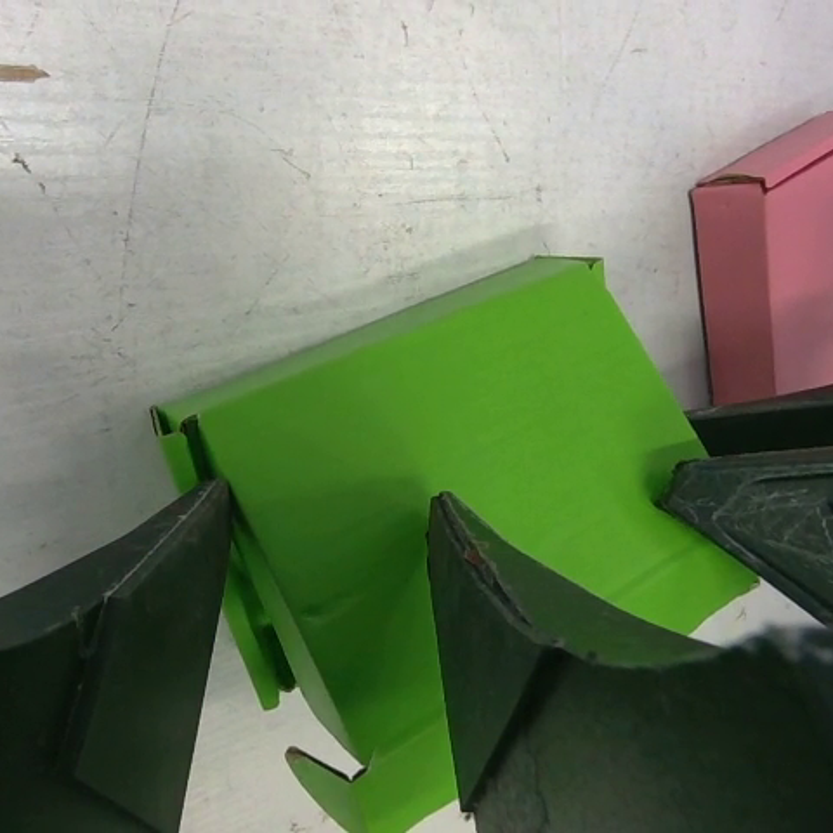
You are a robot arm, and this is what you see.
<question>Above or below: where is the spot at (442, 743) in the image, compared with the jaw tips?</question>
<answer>below</answer>
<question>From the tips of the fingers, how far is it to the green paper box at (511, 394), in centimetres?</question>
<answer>5.4cm</answer>
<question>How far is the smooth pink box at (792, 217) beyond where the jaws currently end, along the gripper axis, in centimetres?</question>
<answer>12.6cm</answer>
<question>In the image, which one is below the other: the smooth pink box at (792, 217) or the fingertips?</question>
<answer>the fingertips</answer>
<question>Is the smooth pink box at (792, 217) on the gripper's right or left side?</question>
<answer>right</answer>
